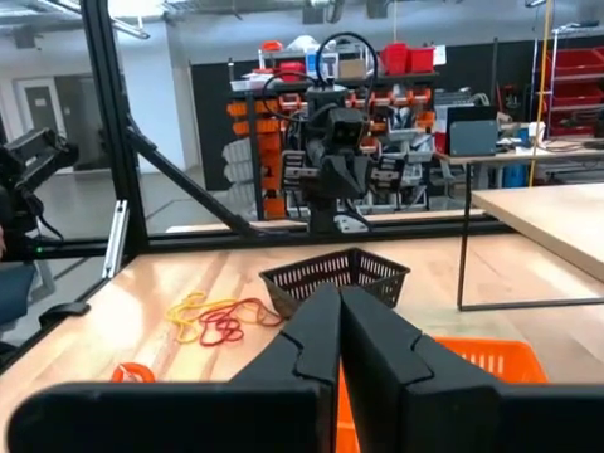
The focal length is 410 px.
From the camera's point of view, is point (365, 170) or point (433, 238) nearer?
point (365, 170)

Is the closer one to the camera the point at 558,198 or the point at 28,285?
the point at 558,198

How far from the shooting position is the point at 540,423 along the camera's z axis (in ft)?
0.11

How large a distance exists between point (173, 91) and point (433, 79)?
105.38 inches

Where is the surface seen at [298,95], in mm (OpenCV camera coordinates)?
(-20, -798, 2466)

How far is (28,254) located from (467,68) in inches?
156.67

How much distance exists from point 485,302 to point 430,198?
2.11 metres

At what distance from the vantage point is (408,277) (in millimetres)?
613

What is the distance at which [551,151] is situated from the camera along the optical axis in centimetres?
221.4

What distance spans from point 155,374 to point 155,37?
4144mm

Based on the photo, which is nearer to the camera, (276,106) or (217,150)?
(276,106)

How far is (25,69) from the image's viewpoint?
376.3 centimetres

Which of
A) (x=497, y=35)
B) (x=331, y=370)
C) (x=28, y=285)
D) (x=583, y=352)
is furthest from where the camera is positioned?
(x=497, y=35)

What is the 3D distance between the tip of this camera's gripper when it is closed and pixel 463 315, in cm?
43.7

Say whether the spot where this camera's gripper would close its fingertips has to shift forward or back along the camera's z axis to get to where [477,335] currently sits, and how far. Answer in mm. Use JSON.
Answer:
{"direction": "forward", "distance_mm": 340}

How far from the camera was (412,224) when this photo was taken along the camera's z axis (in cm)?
81.7

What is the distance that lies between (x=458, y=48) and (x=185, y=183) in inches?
148.53

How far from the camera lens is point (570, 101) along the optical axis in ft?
11.61

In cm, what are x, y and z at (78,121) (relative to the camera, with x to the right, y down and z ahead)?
(-217.1, -102.0, 389.5)

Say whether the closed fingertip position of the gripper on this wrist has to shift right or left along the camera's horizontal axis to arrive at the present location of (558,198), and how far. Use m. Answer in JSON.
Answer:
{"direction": "right", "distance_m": 0.250}

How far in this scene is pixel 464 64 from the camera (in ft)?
12.51

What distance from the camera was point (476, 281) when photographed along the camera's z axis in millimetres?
584

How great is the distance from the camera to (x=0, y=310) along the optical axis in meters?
1.41

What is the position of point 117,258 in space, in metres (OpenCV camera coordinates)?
(-0.328, 0.057, 0.714)

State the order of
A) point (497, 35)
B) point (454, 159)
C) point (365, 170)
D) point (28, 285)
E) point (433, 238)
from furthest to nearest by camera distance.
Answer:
point (497, 35)
point (454, 159)
point (28, 285)
point (433, 238)
point (365, 170)

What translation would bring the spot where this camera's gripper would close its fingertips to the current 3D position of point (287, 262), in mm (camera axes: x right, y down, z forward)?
(-35, 43, 596)

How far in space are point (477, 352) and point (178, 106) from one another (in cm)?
410.3
